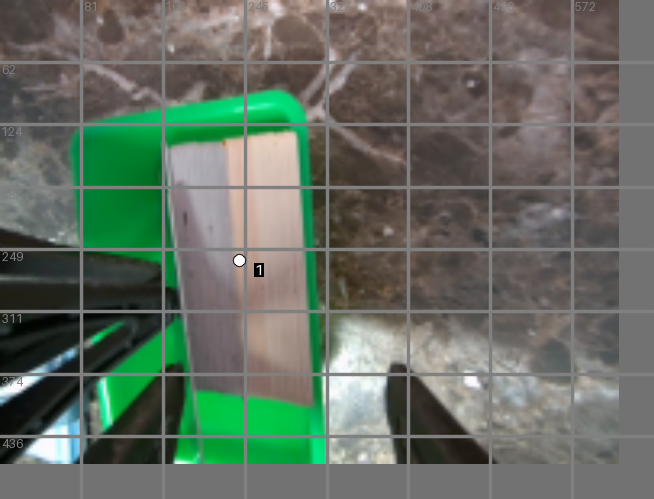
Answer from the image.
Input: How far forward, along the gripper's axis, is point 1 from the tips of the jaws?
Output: 2.0 centimetres
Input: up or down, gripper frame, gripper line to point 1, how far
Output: Up by 3.0 centimetres
